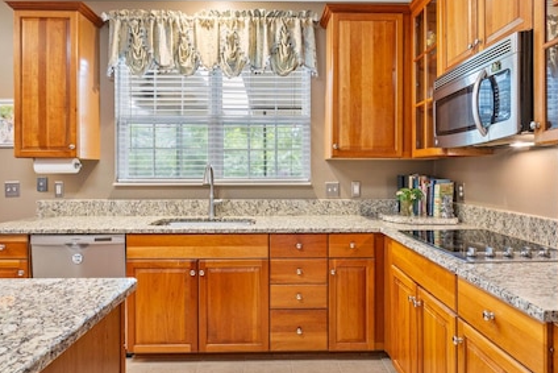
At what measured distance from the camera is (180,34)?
3181 millimetres

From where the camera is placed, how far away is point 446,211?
2.88 meters

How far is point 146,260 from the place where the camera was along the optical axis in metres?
2.71

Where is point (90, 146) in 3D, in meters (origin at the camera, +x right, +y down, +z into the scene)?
(-1.37, -0.29, 3.15)

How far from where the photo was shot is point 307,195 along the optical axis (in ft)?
11.0

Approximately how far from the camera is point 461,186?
2.95 meters

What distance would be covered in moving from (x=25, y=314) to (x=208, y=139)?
2463mm

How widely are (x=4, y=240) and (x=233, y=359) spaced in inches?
63.4

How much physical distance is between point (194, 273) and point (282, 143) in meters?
1.25

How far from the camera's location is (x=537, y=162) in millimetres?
2103

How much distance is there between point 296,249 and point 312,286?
26 cm

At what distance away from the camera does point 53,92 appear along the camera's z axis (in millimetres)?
2939

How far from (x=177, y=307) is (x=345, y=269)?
1.08 meters

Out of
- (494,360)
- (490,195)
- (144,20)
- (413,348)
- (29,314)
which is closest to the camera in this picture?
(29,314)

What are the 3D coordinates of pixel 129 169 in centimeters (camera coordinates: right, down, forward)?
(-115, -13, 336)

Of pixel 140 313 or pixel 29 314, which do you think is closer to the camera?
pixel 29 314

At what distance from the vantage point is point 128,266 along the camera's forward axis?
2706mm

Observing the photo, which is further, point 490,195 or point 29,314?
point 490,195

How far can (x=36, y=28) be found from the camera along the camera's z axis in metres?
2.93

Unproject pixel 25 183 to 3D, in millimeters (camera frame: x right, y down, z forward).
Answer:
(-1916, -21, 3298)

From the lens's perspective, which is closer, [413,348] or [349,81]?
[413,348]

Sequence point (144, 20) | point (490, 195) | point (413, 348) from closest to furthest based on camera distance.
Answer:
point (413, 348) → point (490, 195) → point (144, 20)

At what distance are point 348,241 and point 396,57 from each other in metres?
1.33
